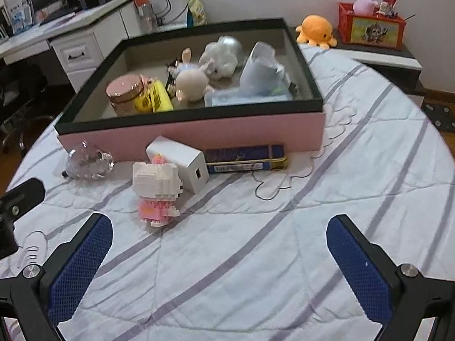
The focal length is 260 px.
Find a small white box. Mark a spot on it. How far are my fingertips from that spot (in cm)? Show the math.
Where the fingertips would meet: pixel (219, 215), depth ~ 12.9 cm
Small white box: pixel (191, 162), depth ~ 20.9 cm
Forward = object depth - fingertip depth = 20.9 - 12.9 = 8.0 cm
Right of the fingertips ~ -2.3 cm
Down from the fingertips ~ -2.2 cm
Total distance = sqrt(forward**2 + right**2 + down**2) = sqrt(8.0**2 + (-2.3)**2 + (-2.2)**2) = 8.6 cm
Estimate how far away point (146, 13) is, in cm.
128.6
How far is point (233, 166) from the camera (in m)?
0.236
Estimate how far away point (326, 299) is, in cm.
14.1
